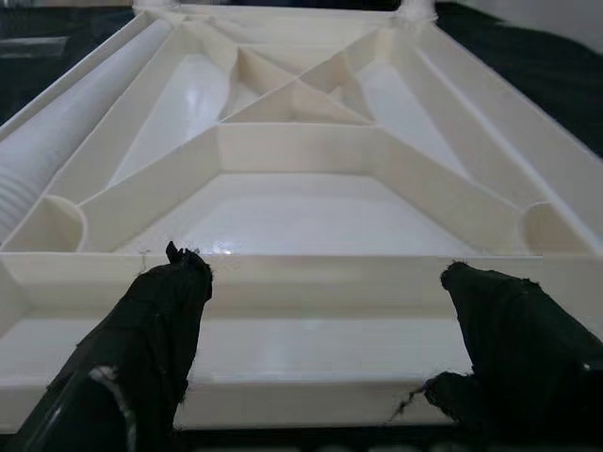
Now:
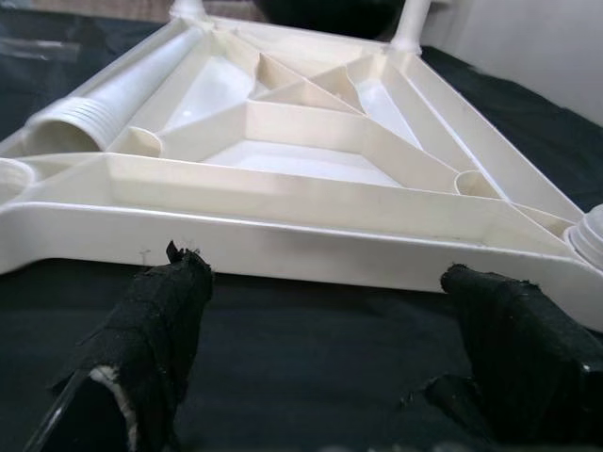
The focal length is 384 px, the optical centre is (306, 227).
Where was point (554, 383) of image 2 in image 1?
on the gripper
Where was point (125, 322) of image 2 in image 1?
on the gripper
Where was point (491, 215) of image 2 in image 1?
hidden
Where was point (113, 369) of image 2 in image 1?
on the gripper
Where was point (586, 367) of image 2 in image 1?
on the gripper
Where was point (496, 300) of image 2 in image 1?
on the gripper
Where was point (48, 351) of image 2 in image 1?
out of view
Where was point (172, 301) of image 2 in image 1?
on the gripper
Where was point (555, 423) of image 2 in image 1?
on the gripper
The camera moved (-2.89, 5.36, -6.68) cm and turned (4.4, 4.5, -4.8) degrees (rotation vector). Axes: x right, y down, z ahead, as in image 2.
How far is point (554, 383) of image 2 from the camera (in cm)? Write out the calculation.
Match in image 1: it moves with the camera, so can't triangulate
Estimated depth ~ 6.4 cm
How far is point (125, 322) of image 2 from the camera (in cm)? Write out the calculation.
Match in image 1: it moves with the camera, so can't triangulate
Estimated depth ~ 6.5 cm
